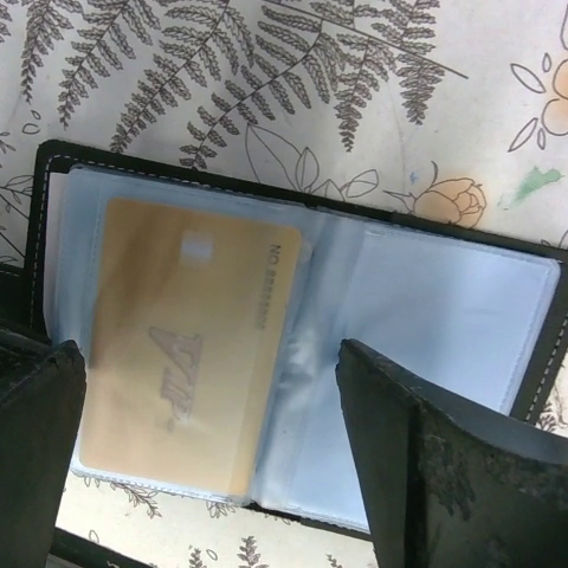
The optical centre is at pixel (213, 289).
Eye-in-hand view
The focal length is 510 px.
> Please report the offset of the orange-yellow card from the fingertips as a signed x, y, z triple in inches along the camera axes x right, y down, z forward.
-0.2, -1.0, -0.3
